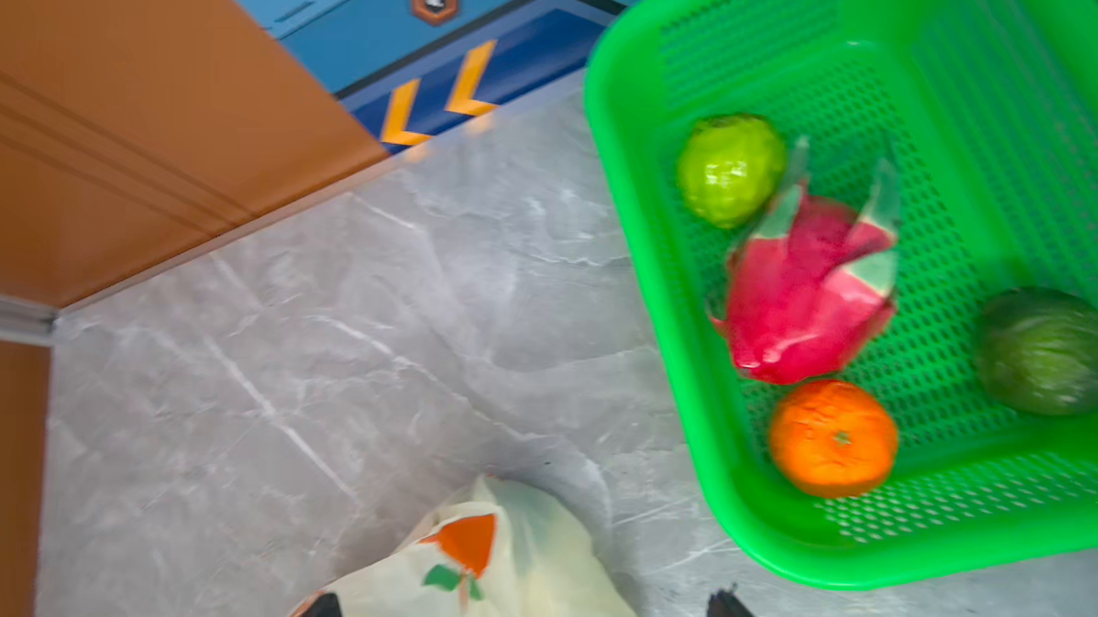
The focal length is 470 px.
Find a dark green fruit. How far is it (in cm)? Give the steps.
Position in the image: (1049, 351)
Opposite edges: (1045, 414), (1059, 291)
Apparent span = sqrt((1059 - 1045)^2 + (414 - 291)^2) = 124 px
Actual span ≈ 6.7 cm
Depth = focal length * actual span / apparent span = 470 * 6.7 / 124 = 25.4 cm
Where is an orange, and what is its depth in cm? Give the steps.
Position in the image: (832, 429)
Opposite edges: (789, 478), (877, 401)
Apparent span = sqrt((877 - 789)^2 + (478 - 401)^2) = 117 px
Actual span ≈ 6.8 cm
Depth = focal length * actual span / apparent span = 470 * 6.8 / 117 = 27.3 cm
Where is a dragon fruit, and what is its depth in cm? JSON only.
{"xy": [810, 265], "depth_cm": 26.8}
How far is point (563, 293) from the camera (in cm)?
42.2
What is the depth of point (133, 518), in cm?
54.9
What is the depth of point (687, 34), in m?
0.349
